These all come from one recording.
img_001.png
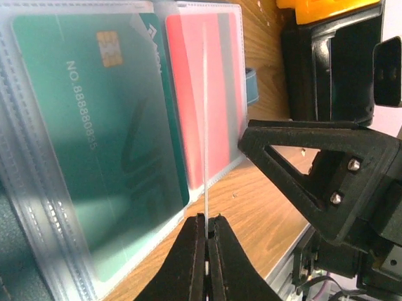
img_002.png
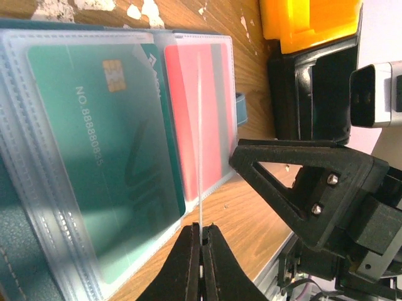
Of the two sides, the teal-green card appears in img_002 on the left.
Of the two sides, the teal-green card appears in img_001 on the left.
